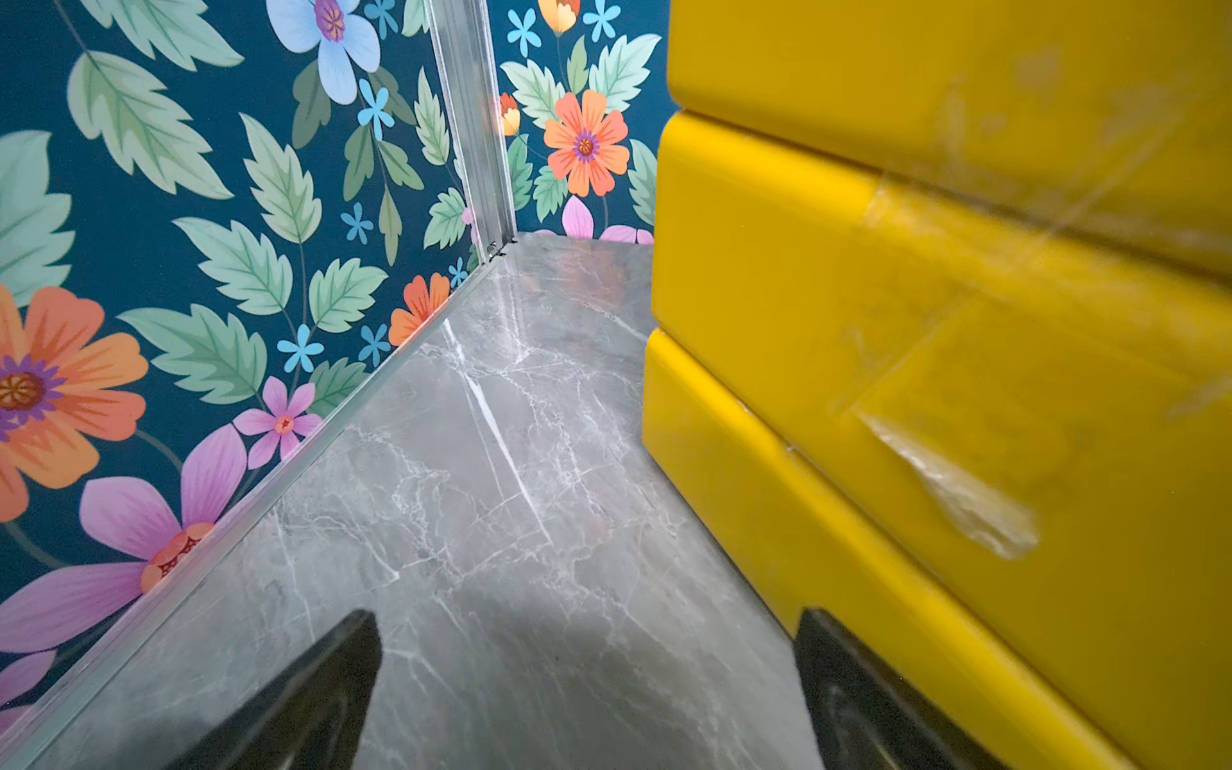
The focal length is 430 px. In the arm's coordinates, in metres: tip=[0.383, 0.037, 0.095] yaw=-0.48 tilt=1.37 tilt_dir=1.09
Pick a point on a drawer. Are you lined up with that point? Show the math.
Drawer: pixel (990, 370)
Spot straight below the gripper: (602, 752)
Offset right in the picture ≈ 0.073 m
Offset up in the picture ≈ 0.019 m
Picture right, in the arm's axes = (cos(yaw), sin(yaw)) = (cos(-0.48), sin(-0.48)) = (0.887, -0.462)
Picture up, in the arm's axes = (-sin(yaw), cos(yaw)) = (0.462, 0.887)
Move = offset right · picture right + offset up · picture up = 0.073 · (0.887, -0.462) + 0.019 · (0.462, 0.887) = (0.074, -0.017) m
Target = tip + move = (0.383, 0.037) + (0.074, -0.017) = (0.457, 0.020) m
Length of the move = √(0.074² + (-0.017)²) = 0.076 m
Lined up (within 0.02 m)? 0.076 ≥ 0.02, so no
